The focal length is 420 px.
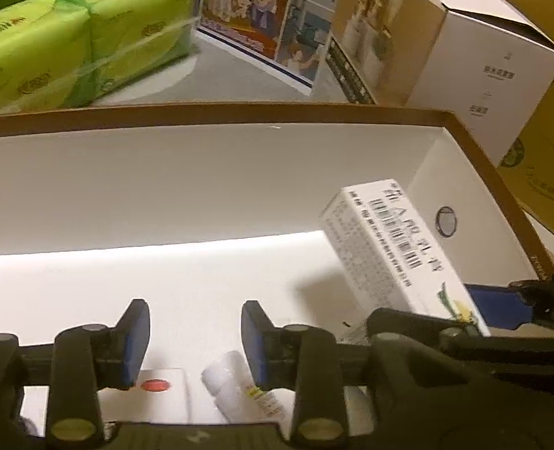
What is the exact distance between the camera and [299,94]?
16.97 inches

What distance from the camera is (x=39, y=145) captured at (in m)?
0.176

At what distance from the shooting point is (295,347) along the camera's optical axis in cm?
10.7

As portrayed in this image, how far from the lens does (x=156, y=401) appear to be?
178 millimetres

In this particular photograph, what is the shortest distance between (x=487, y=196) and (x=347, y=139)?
92 millimetres

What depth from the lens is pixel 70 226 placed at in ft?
0.756

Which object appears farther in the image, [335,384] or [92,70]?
[92,70]

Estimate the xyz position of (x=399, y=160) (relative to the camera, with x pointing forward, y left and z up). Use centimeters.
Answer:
(26.8, -8.2, 4.1)

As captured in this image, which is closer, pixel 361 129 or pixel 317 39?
pixel 361 129

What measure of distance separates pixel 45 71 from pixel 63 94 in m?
0.031

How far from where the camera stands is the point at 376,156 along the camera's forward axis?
25.8 centimetres

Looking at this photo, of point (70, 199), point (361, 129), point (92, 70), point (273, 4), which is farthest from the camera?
point (273, 4)

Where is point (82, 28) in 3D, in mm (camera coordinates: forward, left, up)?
(283, 149, 158)

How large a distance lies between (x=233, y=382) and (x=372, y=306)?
8.6cm

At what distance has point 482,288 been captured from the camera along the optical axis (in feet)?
0.603

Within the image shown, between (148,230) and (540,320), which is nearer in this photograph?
(540,320)

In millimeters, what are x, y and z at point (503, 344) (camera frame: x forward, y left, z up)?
(118, -74, -38)

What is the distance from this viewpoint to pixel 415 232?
0.194 m

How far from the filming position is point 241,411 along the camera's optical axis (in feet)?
0.667

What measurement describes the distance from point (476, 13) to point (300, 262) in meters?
0.202

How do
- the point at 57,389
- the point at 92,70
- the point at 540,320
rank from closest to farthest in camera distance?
the point at 57,389
the point at 540,320
the point at 92,70

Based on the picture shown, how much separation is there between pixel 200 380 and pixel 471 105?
0.821ft

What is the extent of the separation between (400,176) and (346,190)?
0.105 metres
